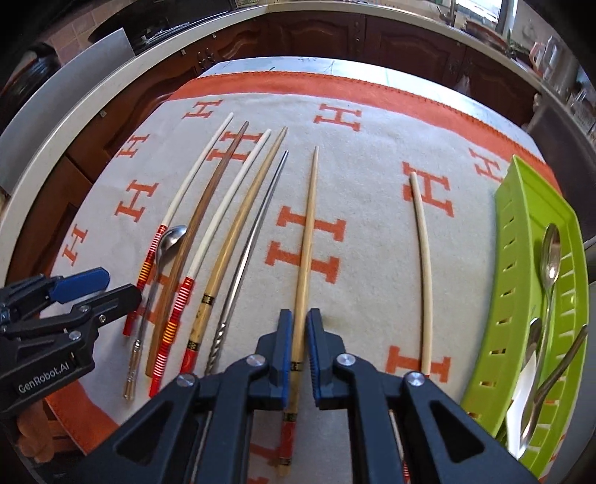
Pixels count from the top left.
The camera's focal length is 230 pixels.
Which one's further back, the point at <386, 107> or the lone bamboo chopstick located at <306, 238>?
The point at <386, 107> is more distant.

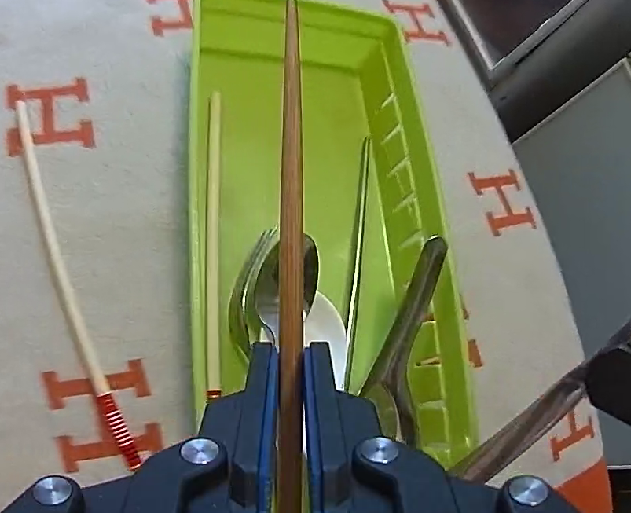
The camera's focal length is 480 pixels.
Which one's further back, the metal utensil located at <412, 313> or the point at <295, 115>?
The metal utensil located at <412, 313> is more distant.

